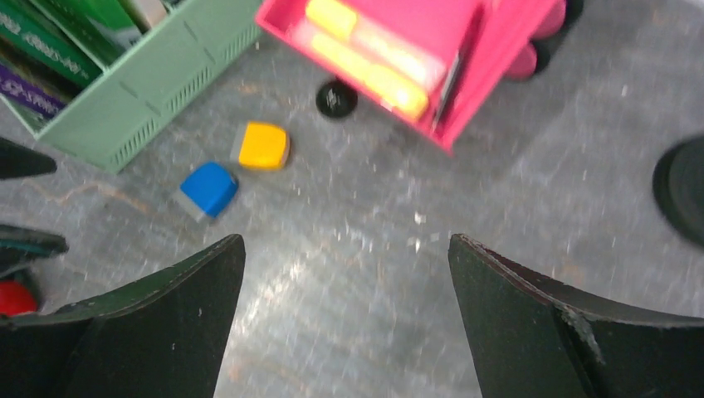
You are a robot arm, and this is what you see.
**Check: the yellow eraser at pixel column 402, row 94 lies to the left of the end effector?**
No.

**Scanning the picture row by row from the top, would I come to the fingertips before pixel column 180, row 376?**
Yes.

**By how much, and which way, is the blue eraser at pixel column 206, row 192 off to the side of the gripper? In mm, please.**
left 136

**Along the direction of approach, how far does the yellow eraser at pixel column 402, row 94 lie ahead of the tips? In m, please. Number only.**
0.129

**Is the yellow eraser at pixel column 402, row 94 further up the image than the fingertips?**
Yes.

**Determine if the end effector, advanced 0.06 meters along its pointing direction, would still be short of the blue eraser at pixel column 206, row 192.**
Yes.

